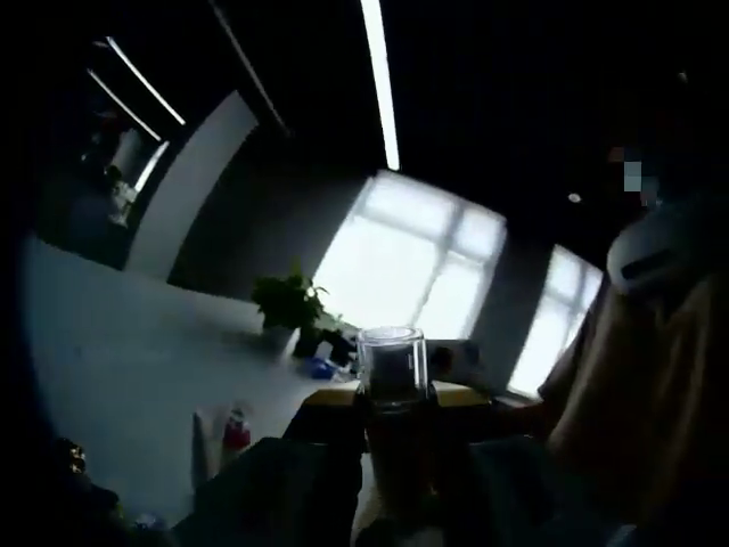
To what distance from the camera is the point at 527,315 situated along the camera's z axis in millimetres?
2157

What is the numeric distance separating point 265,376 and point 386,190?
7.756 feet

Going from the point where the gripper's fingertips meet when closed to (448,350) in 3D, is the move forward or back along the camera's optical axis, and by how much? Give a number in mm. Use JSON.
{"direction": "forward", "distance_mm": 109}

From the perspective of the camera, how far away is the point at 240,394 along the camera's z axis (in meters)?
0.483

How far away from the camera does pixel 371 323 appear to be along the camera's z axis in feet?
7.684

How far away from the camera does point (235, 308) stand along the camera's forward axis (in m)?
1.220

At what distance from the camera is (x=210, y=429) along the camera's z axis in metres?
0.167

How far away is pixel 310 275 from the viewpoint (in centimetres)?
244.8

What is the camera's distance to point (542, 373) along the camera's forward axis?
201.5 centimetres

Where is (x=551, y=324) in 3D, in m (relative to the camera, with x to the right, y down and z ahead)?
(1.737, 0.464, 2.102)

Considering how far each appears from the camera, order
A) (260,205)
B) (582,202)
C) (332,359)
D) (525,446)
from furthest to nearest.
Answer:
(260,205), (582,202), (332,359), (525,446)

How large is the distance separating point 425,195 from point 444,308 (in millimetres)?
1243

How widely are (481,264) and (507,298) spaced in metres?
0.433

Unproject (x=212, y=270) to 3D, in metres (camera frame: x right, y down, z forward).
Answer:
(-2.133, -0.117, 2.374)

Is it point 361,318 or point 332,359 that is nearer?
point 332,359

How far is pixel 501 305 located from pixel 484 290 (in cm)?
24.1

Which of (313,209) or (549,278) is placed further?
(313,209)

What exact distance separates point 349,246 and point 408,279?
2.330ft

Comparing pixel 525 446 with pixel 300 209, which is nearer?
pixel 525 446

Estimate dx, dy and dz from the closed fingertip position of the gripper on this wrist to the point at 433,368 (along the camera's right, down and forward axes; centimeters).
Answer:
(4.8, 3.8, 10.3)

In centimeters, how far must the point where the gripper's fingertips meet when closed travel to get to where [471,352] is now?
15.7

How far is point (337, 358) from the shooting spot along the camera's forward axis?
3.969 ft

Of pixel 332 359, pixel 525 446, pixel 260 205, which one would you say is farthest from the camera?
pixel 260 205

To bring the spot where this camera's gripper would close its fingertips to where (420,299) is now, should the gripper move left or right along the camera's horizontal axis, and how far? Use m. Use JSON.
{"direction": "right", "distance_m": 0.326}

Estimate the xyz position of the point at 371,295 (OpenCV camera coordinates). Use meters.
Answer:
(-0.156, 0.152, 2.386)

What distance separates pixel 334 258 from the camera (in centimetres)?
248.5

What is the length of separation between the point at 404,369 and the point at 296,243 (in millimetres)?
2647
